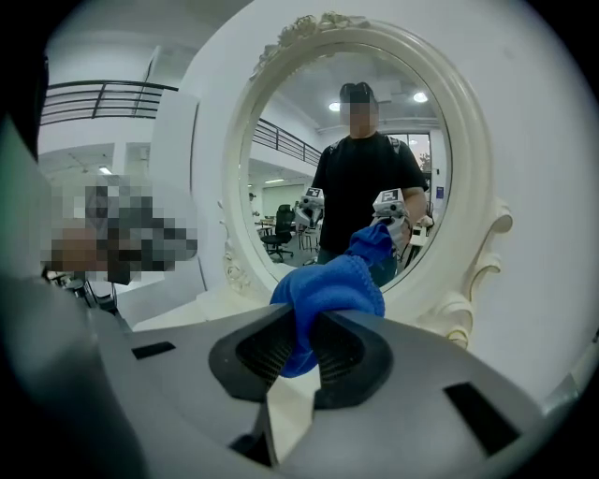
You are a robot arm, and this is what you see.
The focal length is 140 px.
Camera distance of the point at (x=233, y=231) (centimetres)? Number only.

37.5

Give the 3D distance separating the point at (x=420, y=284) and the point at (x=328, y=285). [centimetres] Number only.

15.8

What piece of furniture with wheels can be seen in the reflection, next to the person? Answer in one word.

Chair

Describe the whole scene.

A gripper holds a blue cloth in front of an ornate, cream-framed oval mirror. The mirror reflects a person in a black T-shirt holding a device in each hand, inside a bright room with ceiling lights. A railing on an upper level can be seen at the left, and parts of the picture are pixelated.

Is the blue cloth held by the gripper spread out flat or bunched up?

The blue cloth is bunched up between the gripper's jaws.

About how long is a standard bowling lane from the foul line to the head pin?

About 18 metres (60 feet)

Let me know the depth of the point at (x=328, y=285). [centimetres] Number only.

9.8

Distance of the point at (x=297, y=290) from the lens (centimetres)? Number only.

9.9

